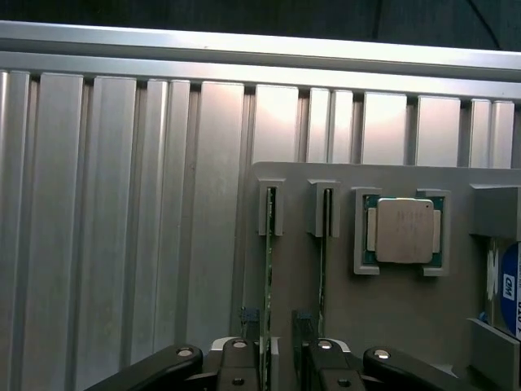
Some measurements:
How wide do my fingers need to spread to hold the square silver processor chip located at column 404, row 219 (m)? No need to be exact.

0.04 m

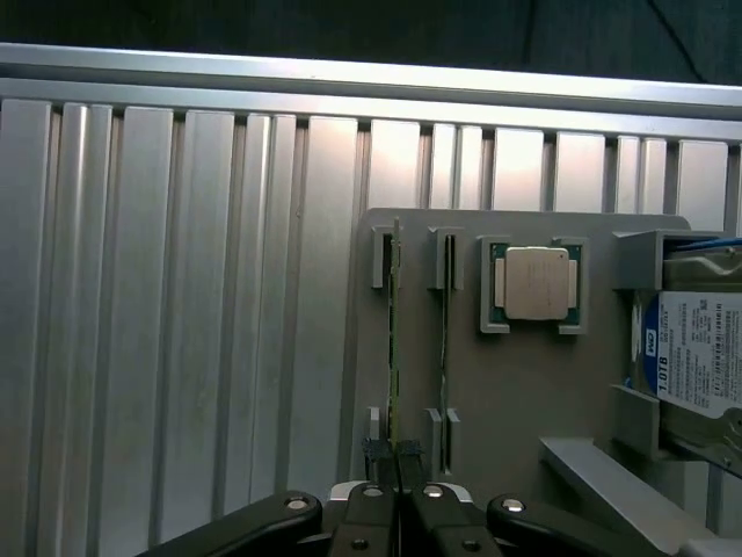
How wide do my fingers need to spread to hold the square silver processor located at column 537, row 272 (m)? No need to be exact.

0.04 m

